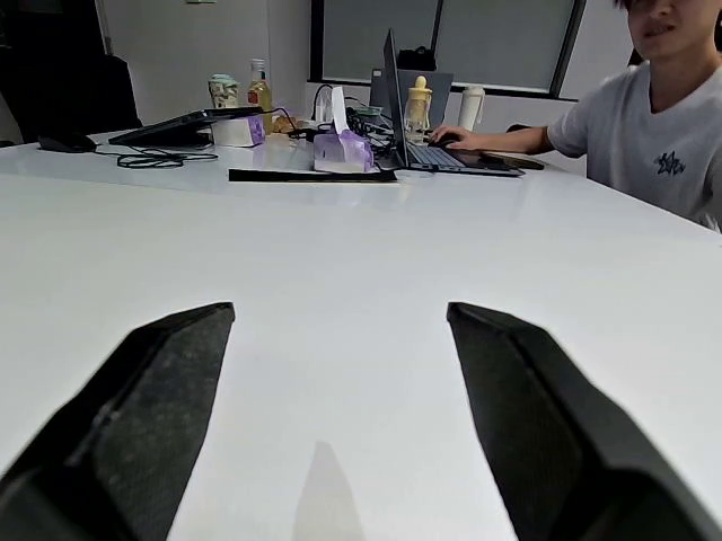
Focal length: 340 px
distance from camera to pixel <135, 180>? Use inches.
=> Around 17.9in.
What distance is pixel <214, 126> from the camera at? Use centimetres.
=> Around 73.2cm.
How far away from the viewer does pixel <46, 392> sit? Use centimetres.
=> Around 15.1cm.
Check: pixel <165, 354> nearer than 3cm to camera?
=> No.
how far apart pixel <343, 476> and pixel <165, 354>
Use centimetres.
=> Around 8.9cm.
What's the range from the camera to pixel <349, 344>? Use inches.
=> Around 7.6in.
